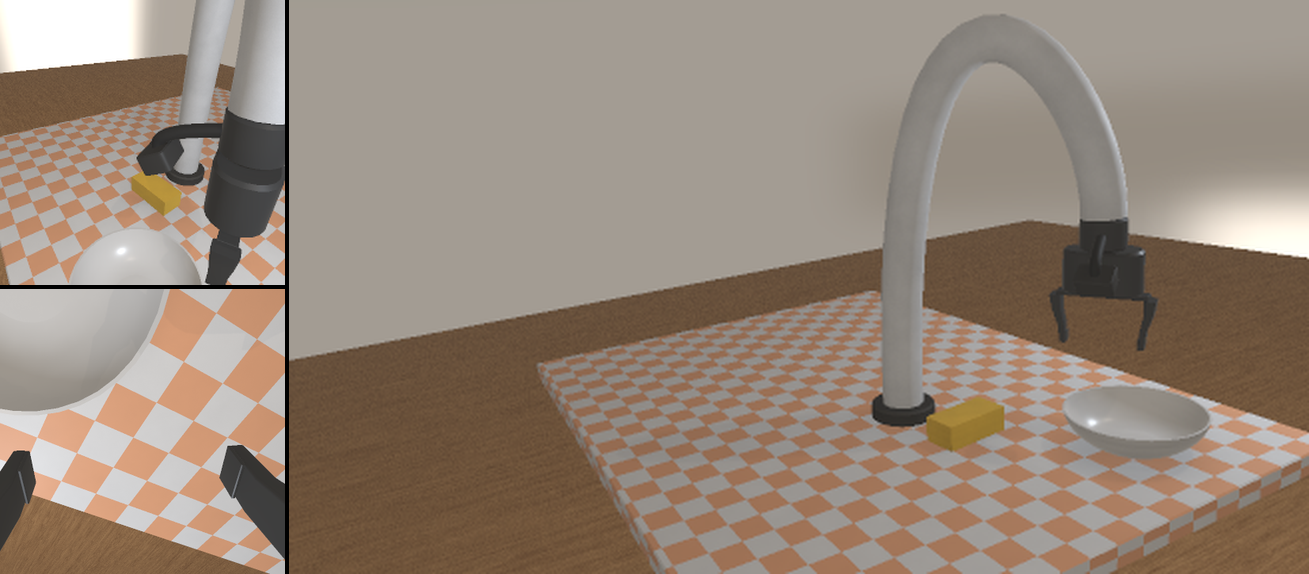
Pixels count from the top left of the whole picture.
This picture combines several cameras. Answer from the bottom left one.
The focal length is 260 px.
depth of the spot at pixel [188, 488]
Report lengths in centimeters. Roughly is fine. 27 cm or so.
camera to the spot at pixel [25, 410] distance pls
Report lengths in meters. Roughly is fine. Roughly 0.16 m from the viewpoint.
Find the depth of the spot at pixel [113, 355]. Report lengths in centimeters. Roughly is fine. I'd say 16 cm.
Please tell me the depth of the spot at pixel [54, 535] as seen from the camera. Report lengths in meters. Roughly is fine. The depth is 1.48 m.
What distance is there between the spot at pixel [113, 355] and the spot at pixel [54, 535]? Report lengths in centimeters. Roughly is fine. 156 cm or so.
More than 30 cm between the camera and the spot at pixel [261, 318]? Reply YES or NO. NO
